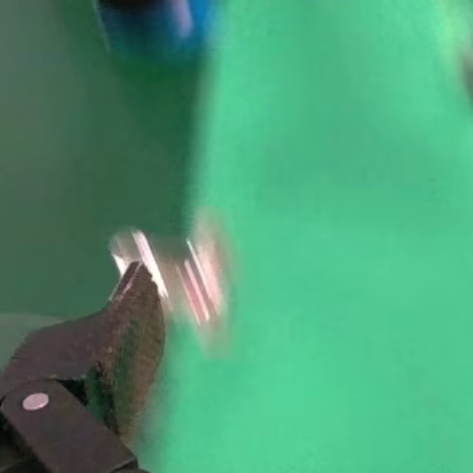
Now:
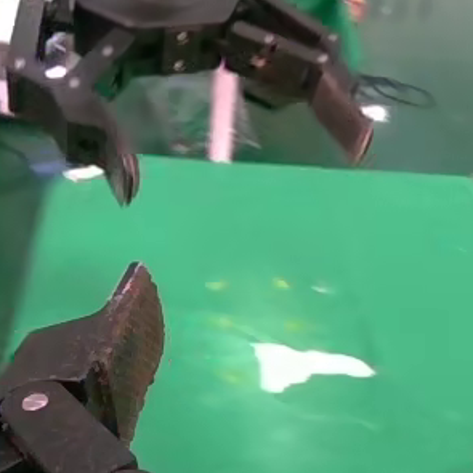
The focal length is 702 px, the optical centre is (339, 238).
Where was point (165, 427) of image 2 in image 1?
[357, 54]
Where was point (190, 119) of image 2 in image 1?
out of view
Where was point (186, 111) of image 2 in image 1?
out of view
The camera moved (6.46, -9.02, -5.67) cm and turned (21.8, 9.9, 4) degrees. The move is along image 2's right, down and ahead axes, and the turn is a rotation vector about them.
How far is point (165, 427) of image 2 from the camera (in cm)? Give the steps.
In image 1: (357, 54)
Lens distortion: small
Without the rotation = (357, 54) rotated by (-21.8, -9.9, -4) degrees = (231, 329)
Shift in y = 329 - 427 = -98 px
Pixels from centre = 329 - 238 = 91 px
Depth = (focal length * move down - pixels from centre * move ahead) / shift = (702 * (-9.02) - 91 * (-5.67)) / (-98) = (-6332.04 - (-515.97)) / (-98) = -5816.07 / (-98) = 59.3 cm
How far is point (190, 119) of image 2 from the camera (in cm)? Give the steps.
In image 1: out of view, so can't triangulate
Depth by eye ≈ 225.2 cm
